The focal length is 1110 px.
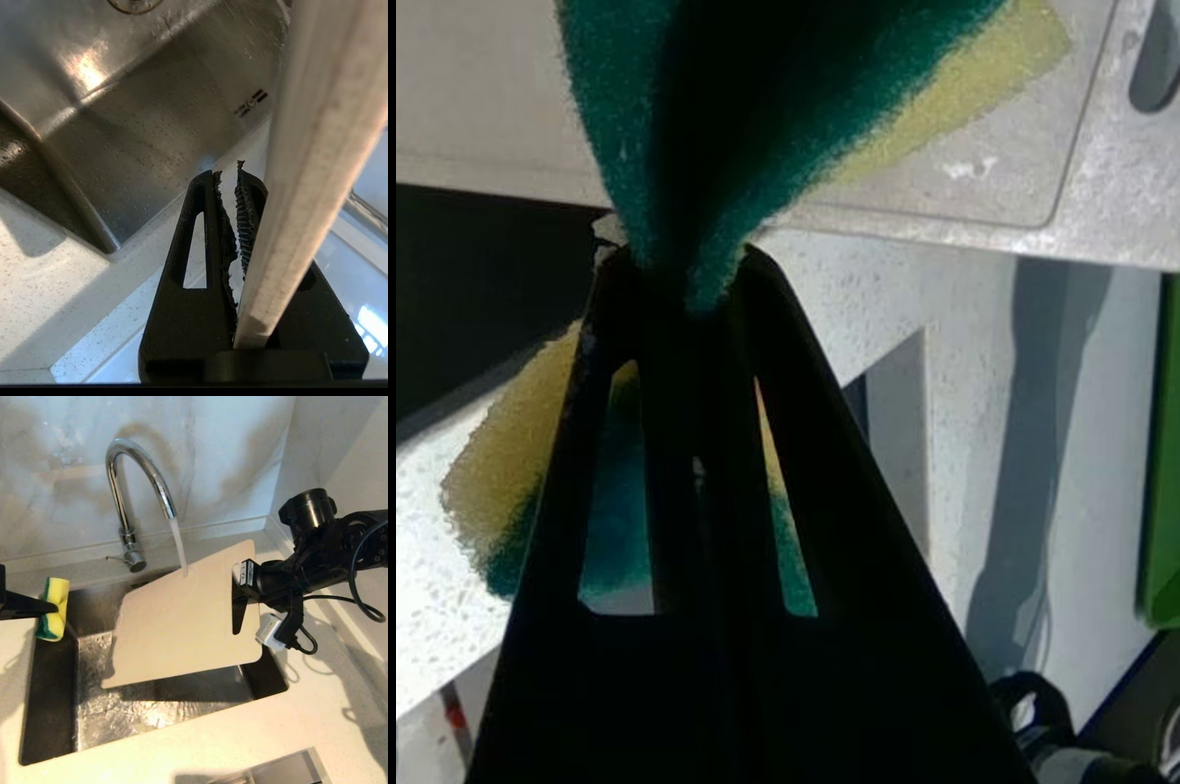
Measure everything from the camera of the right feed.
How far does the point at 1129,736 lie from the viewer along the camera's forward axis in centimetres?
101.8

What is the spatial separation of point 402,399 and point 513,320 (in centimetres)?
6.2

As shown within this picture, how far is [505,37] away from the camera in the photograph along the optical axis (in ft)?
0.924

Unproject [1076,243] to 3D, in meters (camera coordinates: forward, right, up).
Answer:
(0.350, 0.085, 0.045)

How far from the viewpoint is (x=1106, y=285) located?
0.825 metres

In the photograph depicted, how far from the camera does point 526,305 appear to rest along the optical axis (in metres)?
0.430

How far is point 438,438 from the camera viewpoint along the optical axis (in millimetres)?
356

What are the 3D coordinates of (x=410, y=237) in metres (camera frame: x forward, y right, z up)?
(0.481, -0.172, 0.071)

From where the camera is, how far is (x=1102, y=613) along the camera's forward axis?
915 mm

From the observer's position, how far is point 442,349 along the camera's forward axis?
1.316 feet

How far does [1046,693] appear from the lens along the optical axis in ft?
2.538

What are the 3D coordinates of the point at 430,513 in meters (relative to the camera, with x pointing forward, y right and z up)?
(0.363, -0.121, -0.041)

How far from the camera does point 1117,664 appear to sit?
3.136 ft
